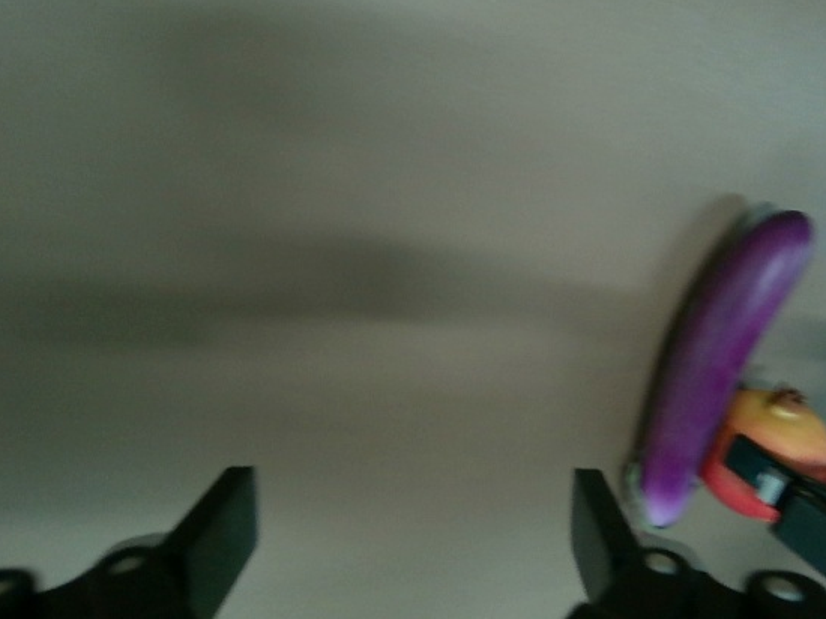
Prompt: How far am I from the redder fruit near (775,419), measured at the fingertips?
Response: approx 27 cm

